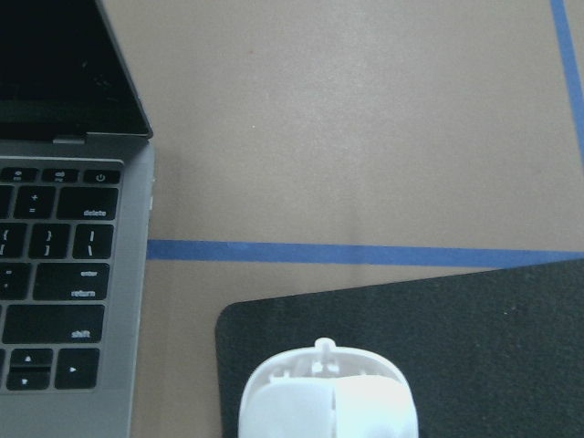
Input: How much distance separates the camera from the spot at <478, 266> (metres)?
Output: About 0.225 metres.
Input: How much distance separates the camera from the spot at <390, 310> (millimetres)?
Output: About 214 millimetres.
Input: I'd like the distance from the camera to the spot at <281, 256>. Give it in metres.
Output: About 0.216 metres.
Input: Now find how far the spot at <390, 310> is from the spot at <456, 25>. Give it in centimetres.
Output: About 18.6 centimetres.
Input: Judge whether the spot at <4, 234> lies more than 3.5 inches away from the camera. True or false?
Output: True.
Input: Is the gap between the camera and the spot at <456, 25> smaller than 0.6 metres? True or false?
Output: True.
